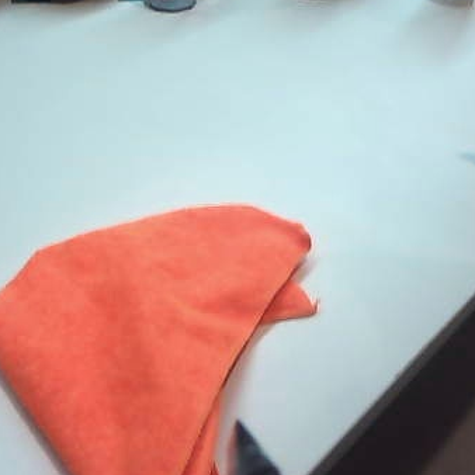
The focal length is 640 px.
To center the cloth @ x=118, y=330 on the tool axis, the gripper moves 17 mm to the left and 151 mm down.
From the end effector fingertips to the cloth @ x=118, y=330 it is 249 mm.
